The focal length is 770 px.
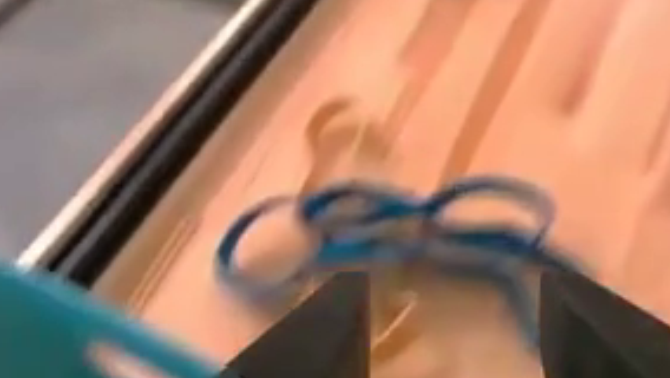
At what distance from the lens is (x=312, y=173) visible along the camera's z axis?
400 millimetres

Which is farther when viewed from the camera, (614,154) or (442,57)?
(442,57)

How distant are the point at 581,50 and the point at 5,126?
158.2 centimetres

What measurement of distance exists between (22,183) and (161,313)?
1.400 m

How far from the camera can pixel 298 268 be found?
366 mm

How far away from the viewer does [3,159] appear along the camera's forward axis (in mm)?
1696

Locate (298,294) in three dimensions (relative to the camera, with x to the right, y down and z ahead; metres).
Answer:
(-0.016, 0.049, 0.360)

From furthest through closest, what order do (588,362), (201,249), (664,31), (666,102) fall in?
(664,31)
(666,102)
(201,249)
(588,362)

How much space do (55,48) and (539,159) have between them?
5.727ft

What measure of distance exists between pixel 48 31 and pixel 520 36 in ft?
5.747

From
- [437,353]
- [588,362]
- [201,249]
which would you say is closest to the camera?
[588,362]

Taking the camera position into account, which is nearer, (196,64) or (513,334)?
(513,334)

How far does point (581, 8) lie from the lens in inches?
18.65

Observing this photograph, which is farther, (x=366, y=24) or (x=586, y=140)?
(x=366, y=24)

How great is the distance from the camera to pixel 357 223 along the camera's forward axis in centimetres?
37.1

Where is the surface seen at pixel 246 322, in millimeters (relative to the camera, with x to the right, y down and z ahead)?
(-40, 61, 358)

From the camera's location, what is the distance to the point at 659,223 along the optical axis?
0.366 m

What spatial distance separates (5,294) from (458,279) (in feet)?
0.643

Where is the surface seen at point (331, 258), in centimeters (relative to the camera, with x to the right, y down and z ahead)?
(-0.1, 3.3, 36.3)

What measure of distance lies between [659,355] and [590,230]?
1.009ft

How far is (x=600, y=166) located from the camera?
1.286 ft

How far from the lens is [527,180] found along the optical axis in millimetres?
391

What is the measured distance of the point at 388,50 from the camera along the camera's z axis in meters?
0.466
